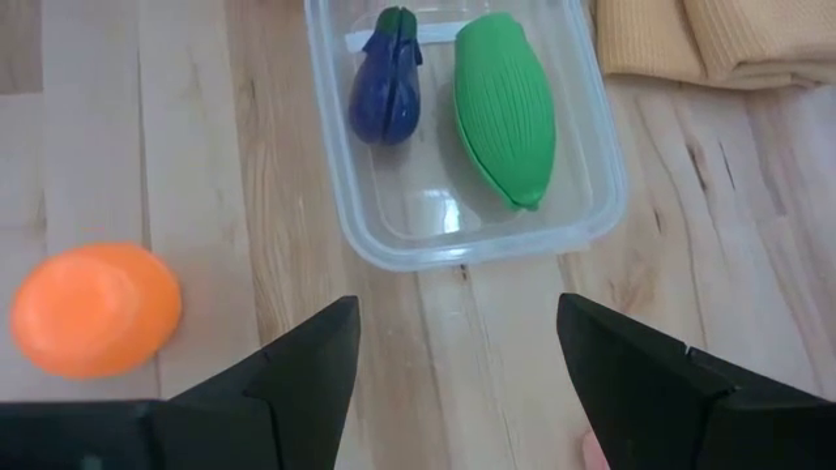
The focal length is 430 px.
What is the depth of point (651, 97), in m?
0.255
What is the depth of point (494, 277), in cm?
21.8
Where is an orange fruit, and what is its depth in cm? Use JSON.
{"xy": [94, 311], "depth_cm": 14.9}
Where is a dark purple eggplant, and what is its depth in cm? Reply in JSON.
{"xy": [387, 92], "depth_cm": 19.1}
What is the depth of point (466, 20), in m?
0.245
